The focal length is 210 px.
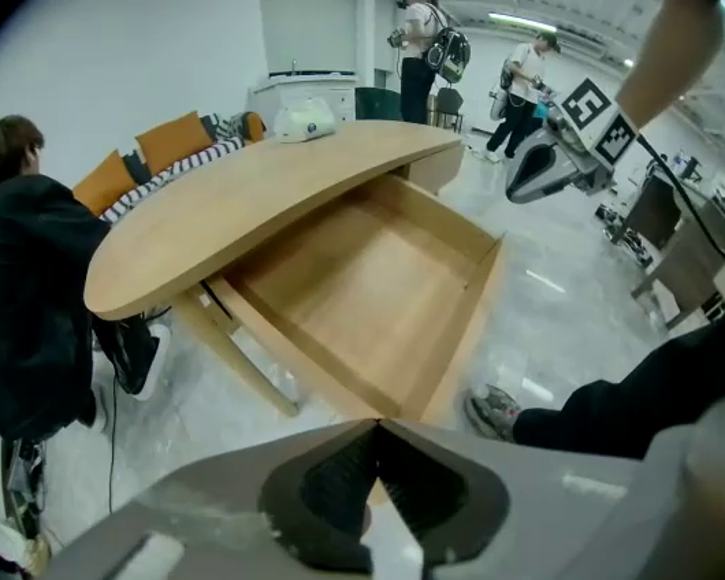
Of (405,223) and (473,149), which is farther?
(473,149)

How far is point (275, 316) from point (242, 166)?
306 mm

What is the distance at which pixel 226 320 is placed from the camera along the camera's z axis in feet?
0.773

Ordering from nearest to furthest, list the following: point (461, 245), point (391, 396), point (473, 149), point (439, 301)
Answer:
point (391, 396) → point (439, 301) → point (461, 245) → point (473, 149)

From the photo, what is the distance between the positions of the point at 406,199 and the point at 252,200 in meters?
0.251

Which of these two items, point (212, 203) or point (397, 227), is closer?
point (212, 203)

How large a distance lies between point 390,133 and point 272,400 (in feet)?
2.251

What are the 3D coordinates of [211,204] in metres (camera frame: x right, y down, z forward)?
(-0.192, -0.113, 0.226)

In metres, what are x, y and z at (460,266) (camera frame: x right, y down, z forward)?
(0.163, -0.043, 0.326)

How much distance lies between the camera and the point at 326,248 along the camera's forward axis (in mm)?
314

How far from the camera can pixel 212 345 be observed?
0.768 feet

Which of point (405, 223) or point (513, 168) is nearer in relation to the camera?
point (513, 168)

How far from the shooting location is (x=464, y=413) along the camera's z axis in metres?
0.429

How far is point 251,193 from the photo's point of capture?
23.0cm

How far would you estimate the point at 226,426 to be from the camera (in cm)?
42.3

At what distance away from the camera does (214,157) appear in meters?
1.085

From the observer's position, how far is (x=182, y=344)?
1.927ft

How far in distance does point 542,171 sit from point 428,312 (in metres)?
0.251

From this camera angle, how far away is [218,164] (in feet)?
1.271

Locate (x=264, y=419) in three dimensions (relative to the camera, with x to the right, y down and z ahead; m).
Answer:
(-0.256, 0.325, 0.441)

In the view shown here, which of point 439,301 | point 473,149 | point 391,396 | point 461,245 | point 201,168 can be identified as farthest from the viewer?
point 473,149

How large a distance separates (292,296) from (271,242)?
0.344 ft

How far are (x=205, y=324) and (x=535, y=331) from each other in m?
0.877
